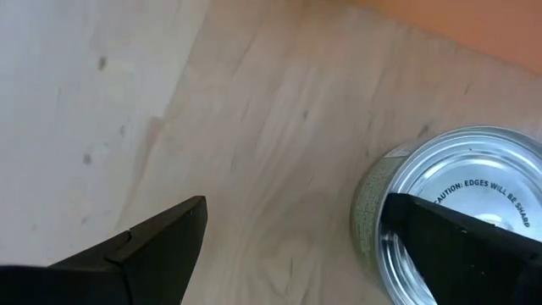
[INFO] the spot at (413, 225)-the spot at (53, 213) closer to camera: the spot at (413, 225)
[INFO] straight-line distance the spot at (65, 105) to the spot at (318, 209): 12 cm
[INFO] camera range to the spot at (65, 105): 12 cm
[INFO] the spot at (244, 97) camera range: 12 cm
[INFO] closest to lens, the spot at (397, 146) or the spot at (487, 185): the spot at (487, 185)
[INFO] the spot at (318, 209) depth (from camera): 12 cm
